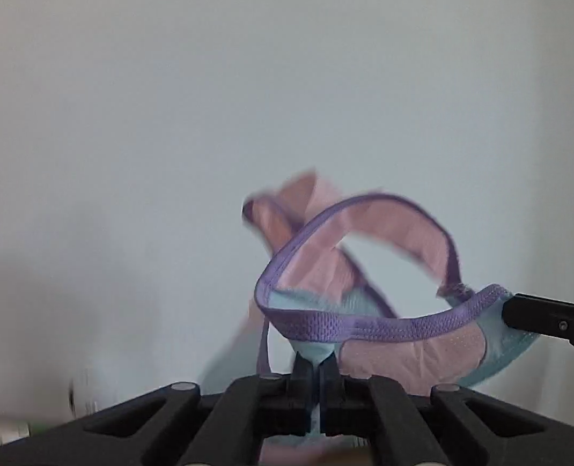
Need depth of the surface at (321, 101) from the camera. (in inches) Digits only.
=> 27.5
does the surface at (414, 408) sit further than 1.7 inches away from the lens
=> yes
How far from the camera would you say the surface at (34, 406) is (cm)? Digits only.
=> 57.2
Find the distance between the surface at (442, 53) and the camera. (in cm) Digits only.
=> 77.1
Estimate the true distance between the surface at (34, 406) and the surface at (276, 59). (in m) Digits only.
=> 0.762
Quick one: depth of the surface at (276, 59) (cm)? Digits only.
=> 67.2
